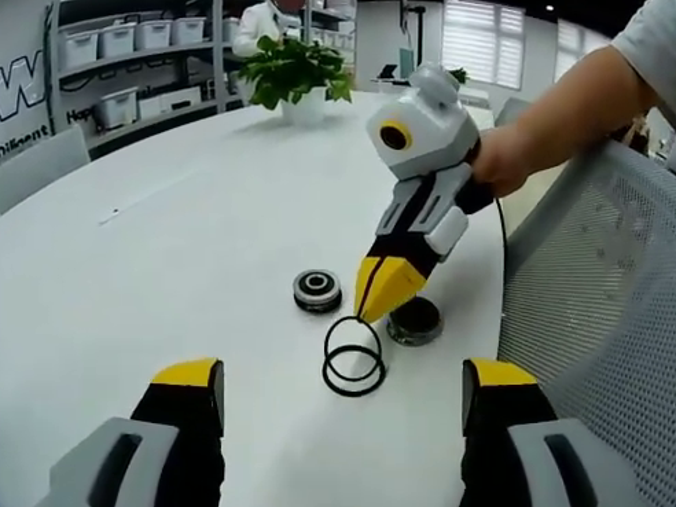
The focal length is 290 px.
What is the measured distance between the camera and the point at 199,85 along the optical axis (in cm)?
226.3

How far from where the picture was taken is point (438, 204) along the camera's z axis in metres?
0.191

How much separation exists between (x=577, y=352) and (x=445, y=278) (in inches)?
6.18

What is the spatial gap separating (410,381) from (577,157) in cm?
31.2

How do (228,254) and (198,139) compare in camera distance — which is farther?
(198,139)

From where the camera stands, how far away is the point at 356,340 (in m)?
0.229

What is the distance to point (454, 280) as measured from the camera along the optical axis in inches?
11.17

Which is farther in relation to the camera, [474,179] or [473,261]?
[473,261]

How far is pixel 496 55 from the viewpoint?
371.7 cm

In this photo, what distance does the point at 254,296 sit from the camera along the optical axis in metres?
0.269

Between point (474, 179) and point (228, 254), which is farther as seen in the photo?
point (228, 254)

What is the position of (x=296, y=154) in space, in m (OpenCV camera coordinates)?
(-0.094, -0.216, 0.612)

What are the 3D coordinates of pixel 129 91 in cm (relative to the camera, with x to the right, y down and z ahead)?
(-161.1, -116.9, 152.8)

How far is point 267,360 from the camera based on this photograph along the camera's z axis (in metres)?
0.212

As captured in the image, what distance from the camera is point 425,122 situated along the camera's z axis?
0.610 ft

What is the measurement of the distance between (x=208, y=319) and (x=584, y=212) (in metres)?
0.387

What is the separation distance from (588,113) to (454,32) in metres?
5.622

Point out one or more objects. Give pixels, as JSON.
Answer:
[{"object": "rings", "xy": [351, 362]}]
